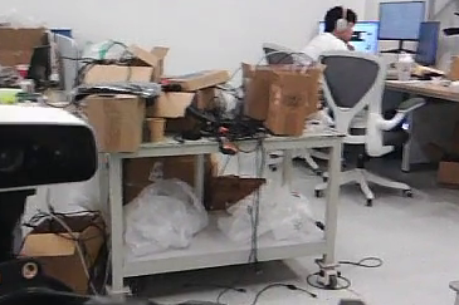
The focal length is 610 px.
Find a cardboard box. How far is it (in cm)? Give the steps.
Position in the image: (14, 44)
Edge pixels: (20, 28), (20, 63)
Apparent size = 63 - 28 = 35 px
True size ≈ 20.0 cm
Depth = focal length * true size / apparent size = 610 * 20.0 / 35 = 348.6 cm
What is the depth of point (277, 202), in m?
2.922
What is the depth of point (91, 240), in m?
2.565
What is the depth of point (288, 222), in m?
2.777
